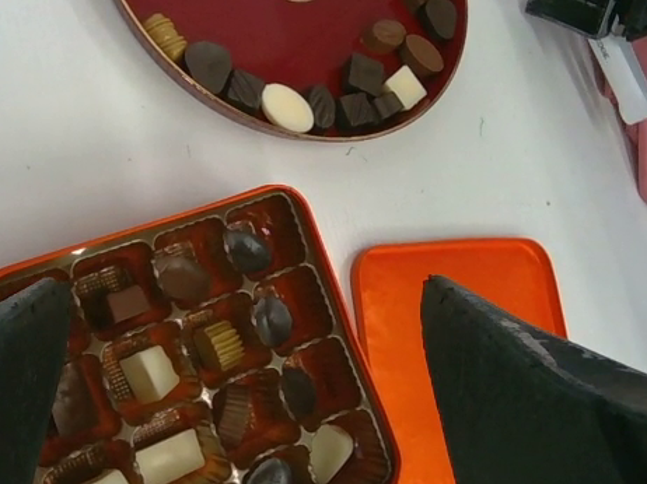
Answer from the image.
Turning the picture 90 degrees anticlockwise into portrait, which half would hold the orange lid, the top or bottom?

top

If the two vertical halves of the frame changed places, would the orange lid be found to the left of the centre line?

yes

